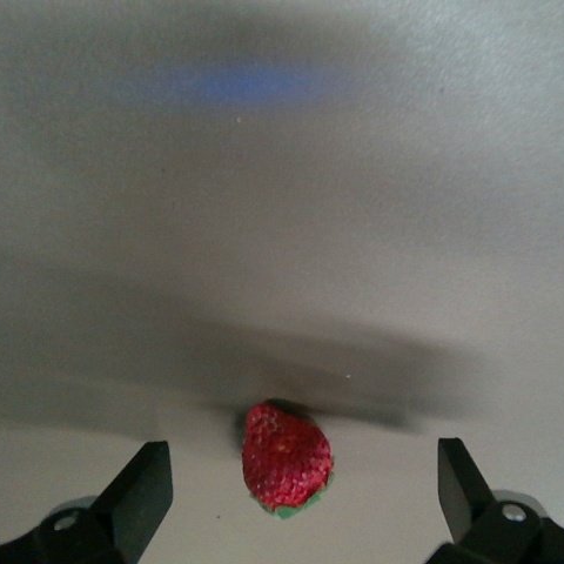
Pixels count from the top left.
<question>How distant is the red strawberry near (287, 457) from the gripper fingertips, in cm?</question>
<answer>1.4 cm</answer>
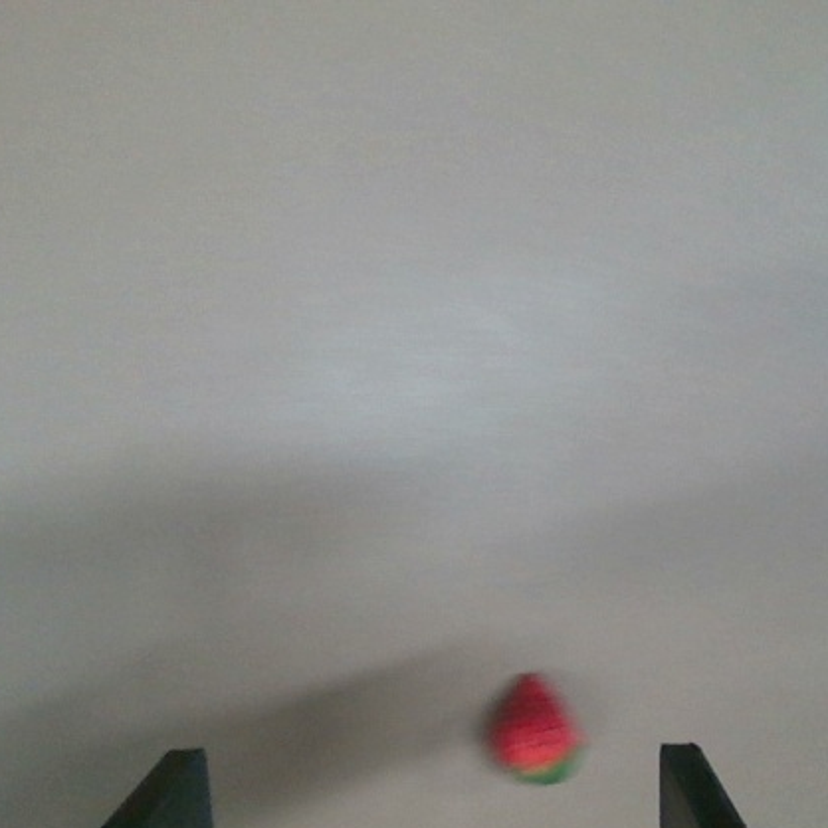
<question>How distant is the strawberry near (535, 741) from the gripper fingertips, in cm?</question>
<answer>11.9 cm</answer>
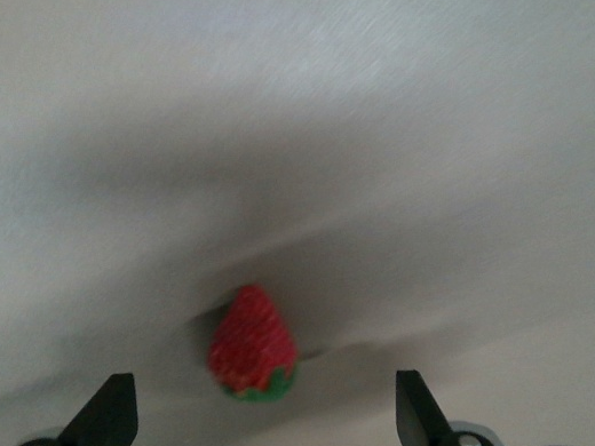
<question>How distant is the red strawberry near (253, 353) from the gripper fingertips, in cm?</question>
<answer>2.4 cm</answer>
